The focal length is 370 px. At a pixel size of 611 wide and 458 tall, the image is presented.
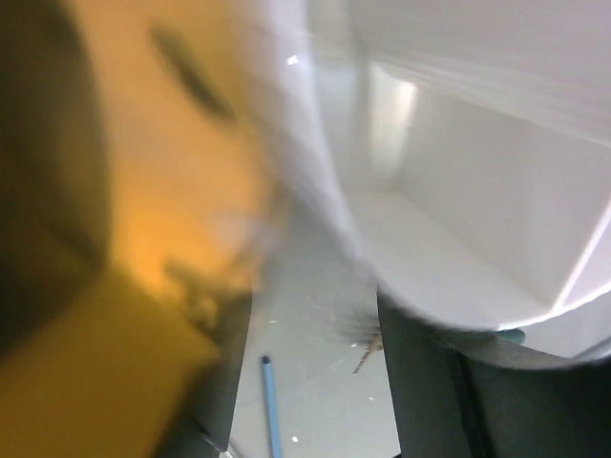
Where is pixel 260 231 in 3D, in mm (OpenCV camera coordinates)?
(-21, 1, 158)

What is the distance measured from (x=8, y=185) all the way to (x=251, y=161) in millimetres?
73

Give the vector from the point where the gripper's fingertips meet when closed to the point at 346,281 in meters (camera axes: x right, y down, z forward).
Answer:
(0.018, 0.009, 0.048)

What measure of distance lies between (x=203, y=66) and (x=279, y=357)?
155 millimetres

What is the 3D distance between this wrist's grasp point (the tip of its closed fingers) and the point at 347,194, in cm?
3.9

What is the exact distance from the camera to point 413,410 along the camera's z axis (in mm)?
95

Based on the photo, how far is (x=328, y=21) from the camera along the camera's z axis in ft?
0.395

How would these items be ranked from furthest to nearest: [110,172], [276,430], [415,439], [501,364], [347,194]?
1. [276,430]
2. [347,194]
3. [110,172]
4. [415,439]
5. [501,364]

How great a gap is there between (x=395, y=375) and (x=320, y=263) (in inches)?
2.99

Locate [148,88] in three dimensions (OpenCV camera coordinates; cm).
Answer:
(-4.8, -4.2, 10.9)

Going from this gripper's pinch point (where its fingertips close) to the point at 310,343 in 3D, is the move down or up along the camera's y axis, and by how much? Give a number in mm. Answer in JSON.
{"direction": "down", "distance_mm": 46}

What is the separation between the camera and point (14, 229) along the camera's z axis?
11.2 centimetres

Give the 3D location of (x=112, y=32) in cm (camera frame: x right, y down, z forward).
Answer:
(-5.4, -5.4, 10.1)

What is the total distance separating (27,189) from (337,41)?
0.107m

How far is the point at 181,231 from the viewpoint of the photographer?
0.137 metres

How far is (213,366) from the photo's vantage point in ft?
0.315

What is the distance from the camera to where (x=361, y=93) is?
0.140m

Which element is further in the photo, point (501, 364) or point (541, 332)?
point (541, 332)

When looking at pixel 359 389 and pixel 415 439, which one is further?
pixel 359 389

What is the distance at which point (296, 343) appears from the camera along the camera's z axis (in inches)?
8.18

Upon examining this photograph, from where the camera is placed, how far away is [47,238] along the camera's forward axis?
118 mm

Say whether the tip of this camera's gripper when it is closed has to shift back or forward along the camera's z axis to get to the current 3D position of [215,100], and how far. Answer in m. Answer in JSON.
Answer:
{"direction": "back", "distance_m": 0.031}

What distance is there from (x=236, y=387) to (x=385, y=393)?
0.192 m

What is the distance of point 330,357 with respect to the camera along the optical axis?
228mm

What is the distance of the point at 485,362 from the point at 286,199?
109 millimetres

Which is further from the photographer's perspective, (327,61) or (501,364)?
(327,61)

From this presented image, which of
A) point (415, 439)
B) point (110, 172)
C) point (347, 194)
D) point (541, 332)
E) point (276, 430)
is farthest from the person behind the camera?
point (541, 332)
